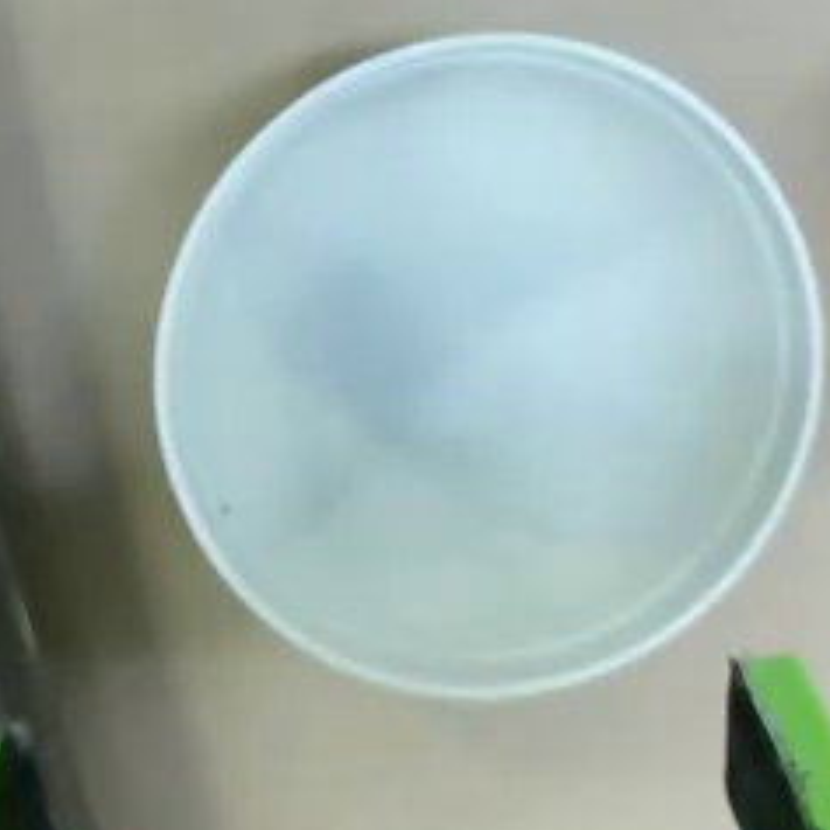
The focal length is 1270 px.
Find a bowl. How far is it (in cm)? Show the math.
Location: (485, 362)
Edges: (488, 36), (488, 698)
Size in pixels = 698 - 36 = 662 px
Actual size ≈ 12.9 cm
Distance = focal length * actual size / size in pixels = 1270 * 12.9 / 662 = 24.7 cm
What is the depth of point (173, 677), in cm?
25.5
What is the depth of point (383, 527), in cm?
25.0
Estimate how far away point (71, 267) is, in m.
0.244
